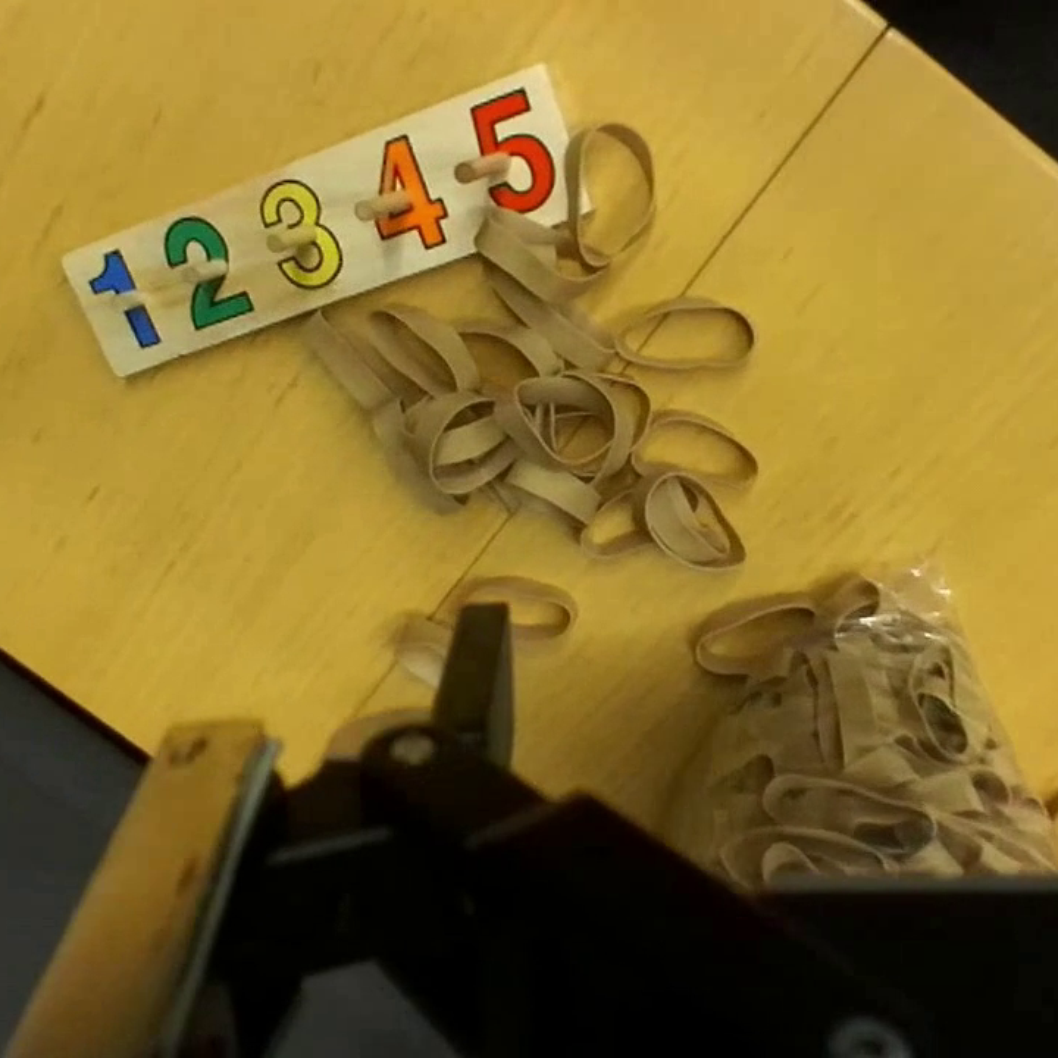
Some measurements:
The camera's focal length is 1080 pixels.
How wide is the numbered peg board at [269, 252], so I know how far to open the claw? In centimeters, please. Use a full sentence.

Side to side, the width of the numbered peg board at [269, 252] is about 5.2 centimeters.

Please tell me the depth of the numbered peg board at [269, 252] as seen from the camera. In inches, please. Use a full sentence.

The distance from the camera to the numbered peg board at [269, 252] is 16.5 inches.

